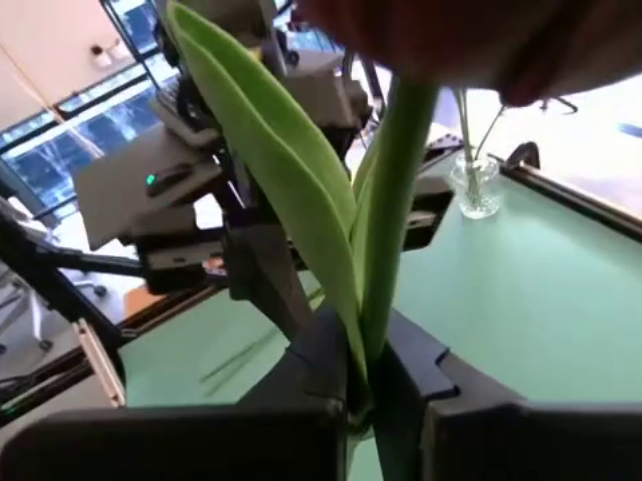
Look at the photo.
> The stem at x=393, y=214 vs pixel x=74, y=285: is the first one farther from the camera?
nope
